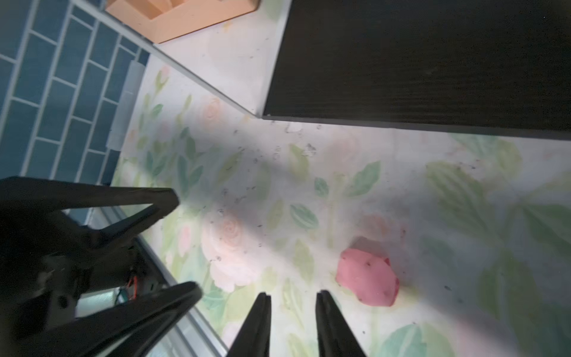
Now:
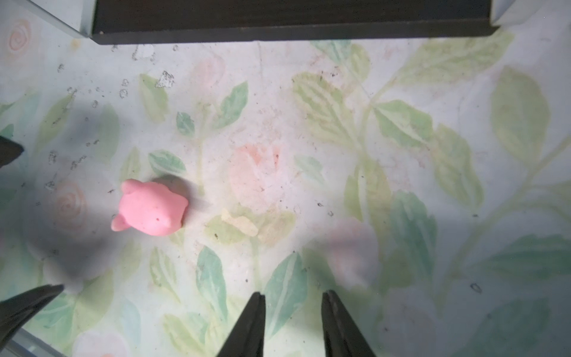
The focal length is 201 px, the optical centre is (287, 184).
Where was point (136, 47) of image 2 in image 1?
[289, 124]
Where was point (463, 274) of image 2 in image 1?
out of view
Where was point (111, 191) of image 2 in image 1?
[260, 226]
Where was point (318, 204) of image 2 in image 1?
[446, 287]
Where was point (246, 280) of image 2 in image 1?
[363, 332]
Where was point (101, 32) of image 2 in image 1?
[268, 114]
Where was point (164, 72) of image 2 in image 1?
[308, 145]
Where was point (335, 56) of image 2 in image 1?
[477, 150]
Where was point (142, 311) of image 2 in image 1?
[272, 323]
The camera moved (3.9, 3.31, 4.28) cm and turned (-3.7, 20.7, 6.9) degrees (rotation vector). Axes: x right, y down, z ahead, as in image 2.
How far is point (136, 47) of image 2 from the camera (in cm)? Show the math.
Match in image 1: (289, 124)
Lens distortion: small, but non-square pixels can throw off triangulation
Depth ≈ 16.7 cm
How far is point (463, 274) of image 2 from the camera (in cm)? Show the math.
Match in image 1: out of view, so can't triangulate
Depth ≈ 10.9 cm
